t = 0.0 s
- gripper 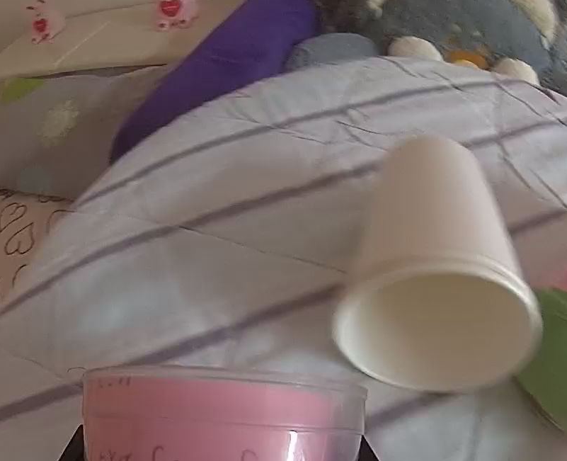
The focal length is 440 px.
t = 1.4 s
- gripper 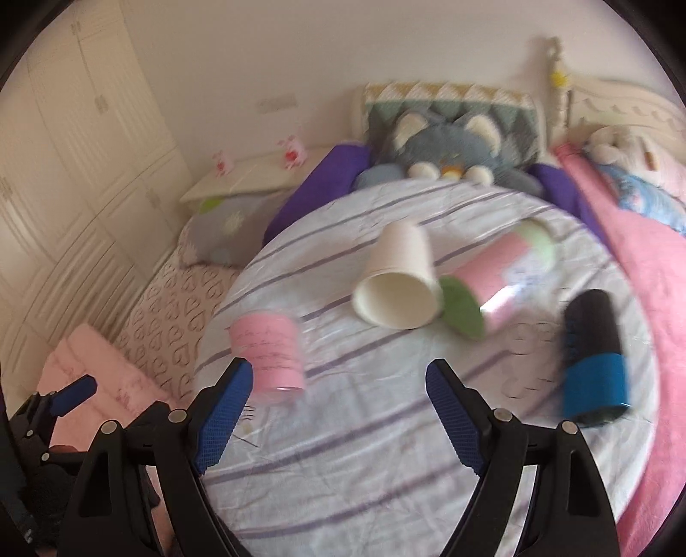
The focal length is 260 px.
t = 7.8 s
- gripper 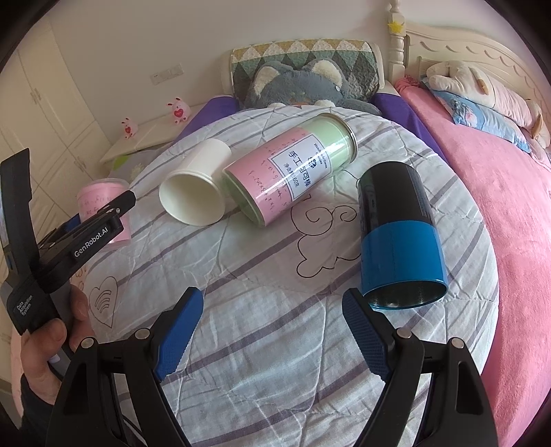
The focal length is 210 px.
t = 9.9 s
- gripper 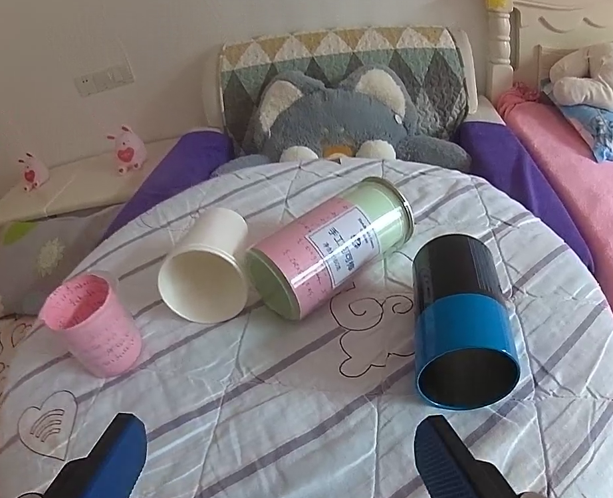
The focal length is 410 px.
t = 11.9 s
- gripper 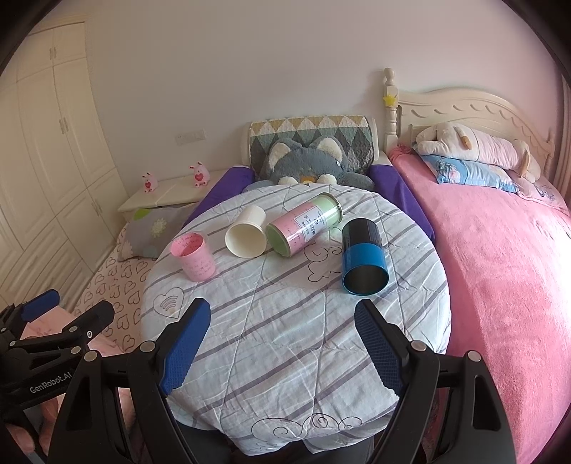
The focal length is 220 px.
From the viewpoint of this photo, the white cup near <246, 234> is 38cm away.
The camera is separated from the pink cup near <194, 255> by 33cm.
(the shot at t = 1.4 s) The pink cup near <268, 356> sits 19cm from the camera.
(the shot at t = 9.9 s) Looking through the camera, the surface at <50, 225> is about 112cm away.
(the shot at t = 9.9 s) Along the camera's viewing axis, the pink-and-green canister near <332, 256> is 30cm out.
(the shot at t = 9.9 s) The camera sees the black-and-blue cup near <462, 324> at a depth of 22cm.
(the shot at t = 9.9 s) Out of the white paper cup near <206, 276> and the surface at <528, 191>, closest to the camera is the white paper cup near <206, 276>.
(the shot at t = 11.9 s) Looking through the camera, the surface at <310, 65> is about 93cm away.
